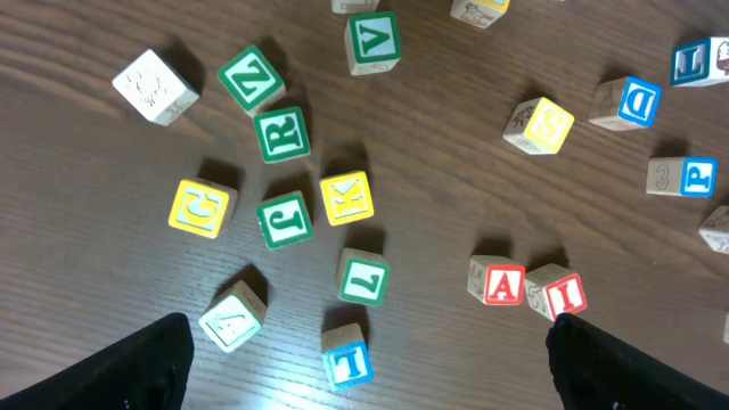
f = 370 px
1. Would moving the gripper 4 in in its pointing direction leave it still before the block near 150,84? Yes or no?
Yes
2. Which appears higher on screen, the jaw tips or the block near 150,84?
The block near 150,84
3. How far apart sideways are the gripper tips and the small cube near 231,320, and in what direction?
3.4 in left
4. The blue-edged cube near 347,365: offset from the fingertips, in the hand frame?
0.5 in left / 5.3 in down / 4.2 in forward
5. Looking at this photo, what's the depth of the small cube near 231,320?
9.3 in
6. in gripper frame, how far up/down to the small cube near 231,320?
3.8 in down
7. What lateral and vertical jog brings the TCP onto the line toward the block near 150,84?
4.9 in left / 1.6 in up
